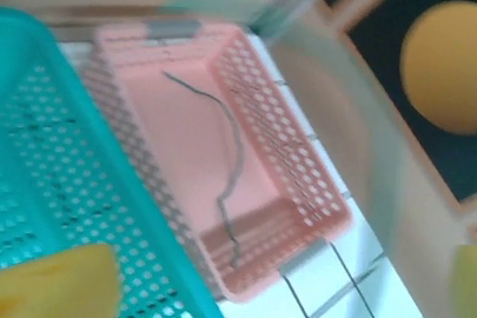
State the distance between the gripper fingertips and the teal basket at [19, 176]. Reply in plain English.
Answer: The fingertips are 15.4 inches from the teal basket at [19, 176].
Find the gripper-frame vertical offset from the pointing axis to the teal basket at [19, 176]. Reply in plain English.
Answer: The up/down move of the end effector in its own frame that lines it up with the teal basket at [19, 176] is 6.7 inches down.
